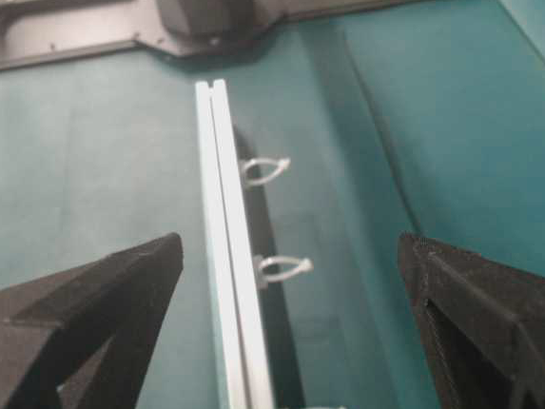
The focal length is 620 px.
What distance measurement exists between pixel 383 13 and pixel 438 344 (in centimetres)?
69.4

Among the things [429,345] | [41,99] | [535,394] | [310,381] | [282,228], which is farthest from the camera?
[41,99]

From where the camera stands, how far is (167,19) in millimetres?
739

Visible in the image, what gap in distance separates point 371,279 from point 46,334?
17.44 inches

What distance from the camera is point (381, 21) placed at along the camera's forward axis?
74.9cm

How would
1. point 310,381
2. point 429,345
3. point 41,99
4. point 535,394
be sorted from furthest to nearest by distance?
1. point 41,99
2. point 310,381
3. point 429,345
4. point 535,394

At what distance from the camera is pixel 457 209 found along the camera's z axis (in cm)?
55.2

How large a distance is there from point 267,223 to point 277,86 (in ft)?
0.642

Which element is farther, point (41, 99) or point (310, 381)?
point (41, 99)

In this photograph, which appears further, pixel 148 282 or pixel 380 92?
pixel 380 92

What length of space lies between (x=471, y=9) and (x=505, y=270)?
70.9cm

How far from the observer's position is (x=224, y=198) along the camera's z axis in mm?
536

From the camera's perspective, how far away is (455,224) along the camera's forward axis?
1.776 ft

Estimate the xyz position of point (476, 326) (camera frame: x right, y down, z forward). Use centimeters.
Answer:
(3.3, 2.0, 10.0)

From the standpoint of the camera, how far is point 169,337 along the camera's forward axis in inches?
19.60

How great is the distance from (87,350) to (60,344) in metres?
0.012

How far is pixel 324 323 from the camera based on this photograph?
0.491 metres

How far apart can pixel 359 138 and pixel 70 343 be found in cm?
54.8

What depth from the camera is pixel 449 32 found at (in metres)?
0.721

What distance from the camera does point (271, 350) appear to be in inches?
18.90

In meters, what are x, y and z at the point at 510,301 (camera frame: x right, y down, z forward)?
(0.037, 0.015, 0.096)

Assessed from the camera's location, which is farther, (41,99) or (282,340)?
(41,99)

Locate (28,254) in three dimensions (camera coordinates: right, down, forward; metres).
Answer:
(-0.224, 0.046, 0.569)
